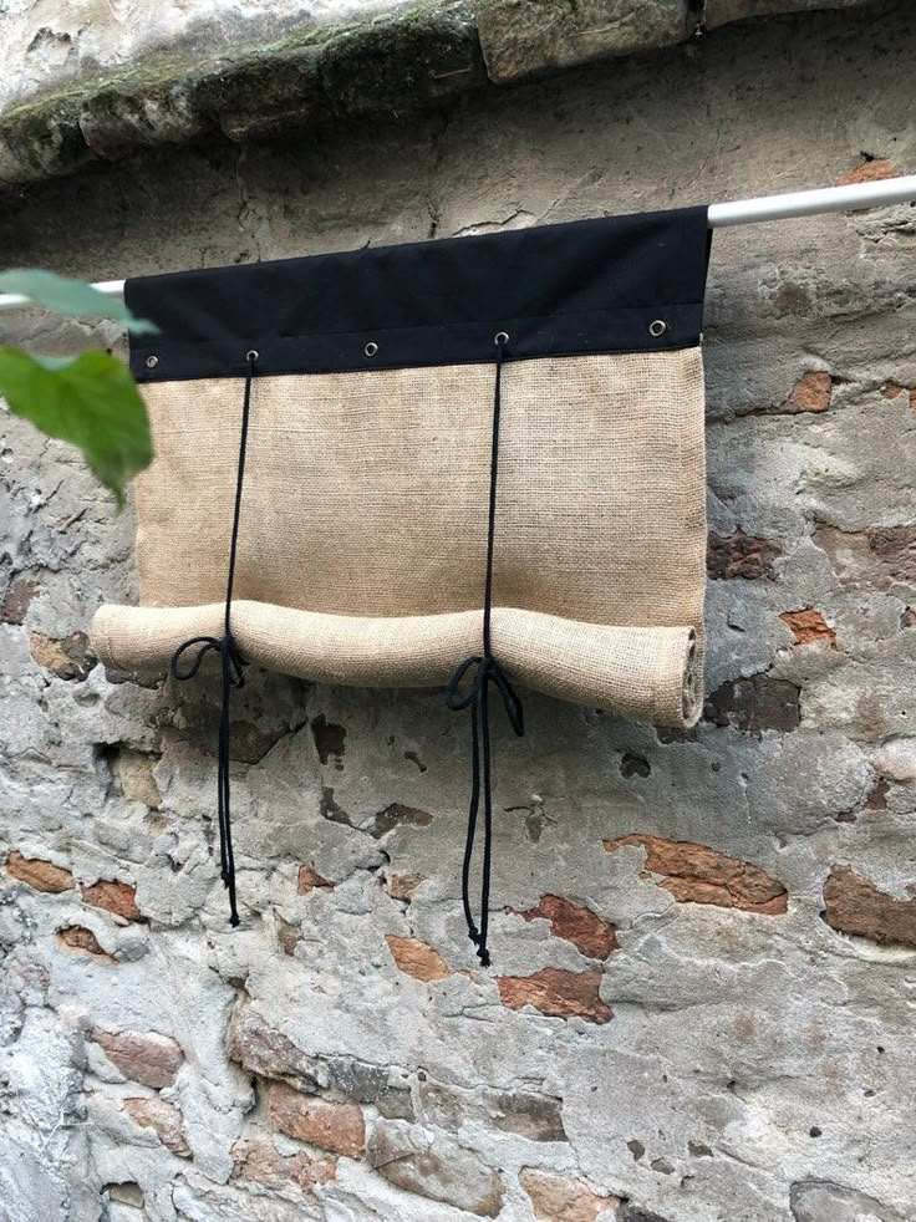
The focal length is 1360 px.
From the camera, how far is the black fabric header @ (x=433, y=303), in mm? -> 1687 mm.
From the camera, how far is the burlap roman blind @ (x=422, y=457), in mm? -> 1700 mm.
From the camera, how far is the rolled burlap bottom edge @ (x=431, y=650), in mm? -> 1656 mm.
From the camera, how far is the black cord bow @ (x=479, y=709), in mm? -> 1745 mm.
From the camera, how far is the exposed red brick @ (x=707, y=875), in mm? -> 1722 mm.
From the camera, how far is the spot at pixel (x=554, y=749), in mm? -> 1787 mm.
